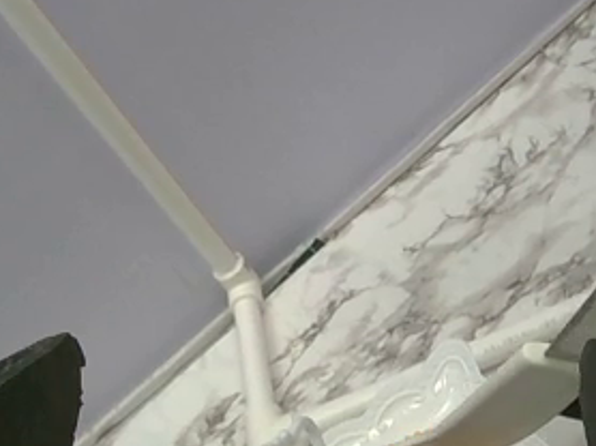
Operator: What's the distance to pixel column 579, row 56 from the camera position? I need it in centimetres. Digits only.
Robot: 86.5
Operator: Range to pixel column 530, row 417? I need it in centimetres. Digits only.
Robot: 22.3
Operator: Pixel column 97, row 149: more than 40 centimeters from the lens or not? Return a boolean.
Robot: true
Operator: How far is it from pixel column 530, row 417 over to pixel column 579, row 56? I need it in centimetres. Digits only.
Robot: 72.0
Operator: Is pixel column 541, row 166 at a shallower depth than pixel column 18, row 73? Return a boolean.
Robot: false
